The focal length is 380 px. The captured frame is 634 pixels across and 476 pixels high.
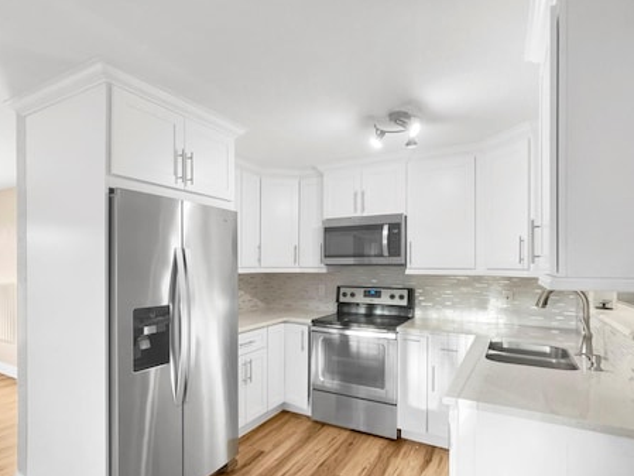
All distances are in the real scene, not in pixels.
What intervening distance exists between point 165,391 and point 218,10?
5.86 ft

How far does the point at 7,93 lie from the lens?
2.06m

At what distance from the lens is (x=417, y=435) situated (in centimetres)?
295

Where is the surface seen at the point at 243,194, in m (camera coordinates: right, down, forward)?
(-0.70, -0.39, 3.52)

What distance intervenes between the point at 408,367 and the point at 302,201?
184cm

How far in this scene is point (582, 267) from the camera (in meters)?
1.26

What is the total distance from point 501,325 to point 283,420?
205 cm

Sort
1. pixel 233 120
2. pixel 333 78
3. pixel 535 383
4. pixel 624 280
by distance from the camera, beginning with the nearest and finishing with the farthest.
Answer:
pixel 624 280, pixel 535 383, pixel 333 78, pixel 233 120

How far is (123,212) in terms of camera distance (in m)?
1.76

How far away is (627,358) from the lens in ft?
6.28

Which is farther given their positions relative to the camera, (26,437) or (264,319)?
(264,319)

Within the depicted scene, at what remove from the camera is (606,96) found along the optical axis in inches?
50.6

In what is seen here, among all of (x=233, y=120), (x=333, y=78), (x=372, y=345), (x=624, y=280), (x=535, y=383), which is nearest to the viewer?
(x=624, y=280)

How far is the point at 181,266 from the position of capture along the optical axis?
2.04m

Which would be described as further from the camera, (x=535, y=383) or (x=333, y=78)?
(x=333, y=78)

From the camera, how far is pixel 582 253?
1.27 metres

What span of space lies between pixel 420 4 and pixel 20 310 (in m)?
2.54

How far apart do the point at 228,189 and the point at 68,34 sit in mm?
1186

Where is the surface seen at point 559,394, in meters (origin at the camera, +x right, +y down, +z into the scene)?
(0.96, 0.63, 1.54)

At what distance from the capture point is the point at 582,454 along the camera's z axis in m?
1.28

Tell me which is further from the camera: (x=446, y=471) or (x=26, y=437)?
(x=446, y=471)

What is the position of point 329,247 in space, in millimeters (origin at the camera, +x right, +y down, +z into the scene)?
(99, 111, 3578)

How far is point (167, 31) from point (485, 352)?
2.36 metres
